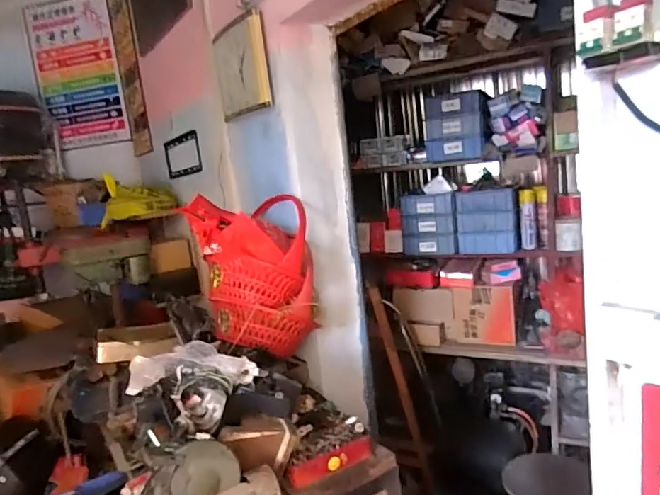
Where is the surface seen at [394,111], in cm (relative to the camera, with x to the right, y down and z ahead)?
(35.5, -75.5, 273.0)

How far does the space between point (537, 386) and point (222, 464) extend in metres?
2.005

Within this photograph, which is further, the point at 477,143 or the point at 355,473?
the point at 477,143

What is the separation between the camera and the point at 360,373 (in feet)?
5.857

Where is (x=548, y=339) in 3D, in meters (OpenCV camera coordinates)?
(0.935, 0.395, 2.112)

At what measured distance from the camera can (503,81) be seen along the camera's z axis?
2.502 m

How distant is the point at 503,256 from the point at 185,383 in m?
1.577

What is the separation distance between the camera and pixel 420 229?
7.458 feet

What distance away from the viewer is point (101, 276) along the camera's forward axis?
2.249 metres

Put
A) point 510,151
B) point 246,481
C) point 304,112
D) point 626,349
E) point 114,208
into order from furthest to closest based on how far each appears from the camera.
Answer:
point 114,208 > point 510,151 > point 304,112 > point 246,481 > point 626,349

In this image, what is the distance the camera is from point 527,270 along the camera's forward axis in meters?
2.479

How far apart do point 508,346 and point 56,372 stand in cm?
219.9

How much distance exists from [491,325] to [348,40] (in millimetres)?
1415

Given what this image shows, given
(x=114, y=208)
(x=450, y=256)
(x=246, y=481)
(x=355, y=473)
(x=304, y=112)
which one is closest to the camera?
(x=246, y=481)

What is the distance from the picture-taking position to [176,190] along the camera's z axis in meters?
2.659

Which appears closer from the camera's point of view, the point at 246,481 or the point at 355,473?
the point at 246,481

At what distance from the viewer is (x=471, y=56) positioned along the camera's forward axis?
208.1cm

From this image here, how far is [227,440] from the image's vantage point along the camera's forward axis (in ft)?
3.673

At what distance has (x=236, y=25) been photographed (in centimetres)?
171.8

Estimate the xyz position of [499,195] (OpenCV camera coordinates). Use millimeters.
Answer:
(724, -221, 2108)

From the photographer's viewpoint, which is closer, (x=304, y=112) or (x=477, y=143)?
(x=304, y=112)

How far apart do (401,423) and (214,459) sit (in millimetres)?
1380

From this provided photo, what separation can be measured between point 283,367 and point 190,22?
5.225 feet
